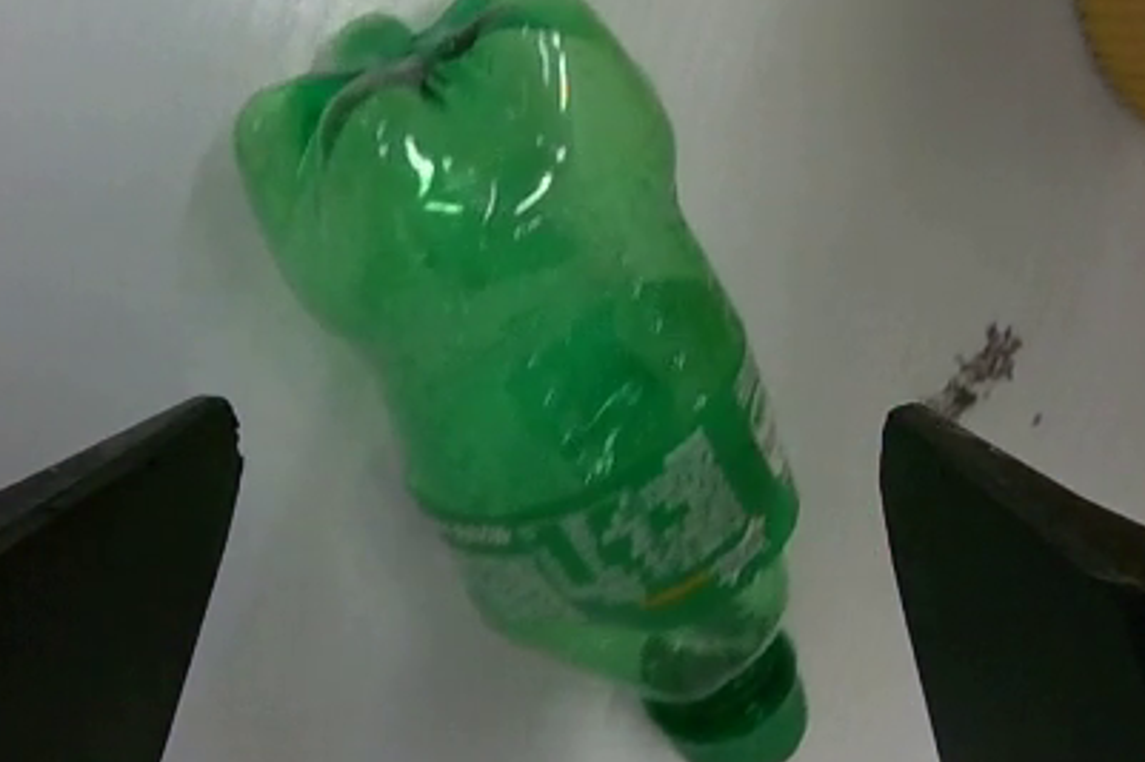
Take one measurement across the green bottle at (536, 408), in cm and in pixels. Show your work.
Real size ≈ 5.5 cm
Endpoints: (409, 472), (731, 311)
Apparent size = √((731 - 409)² + (472 - 311)²) = 360 px
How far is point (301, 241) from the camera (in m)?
0.157
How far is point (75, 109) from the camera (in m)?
0.181
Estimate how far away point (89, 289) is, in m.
0.187
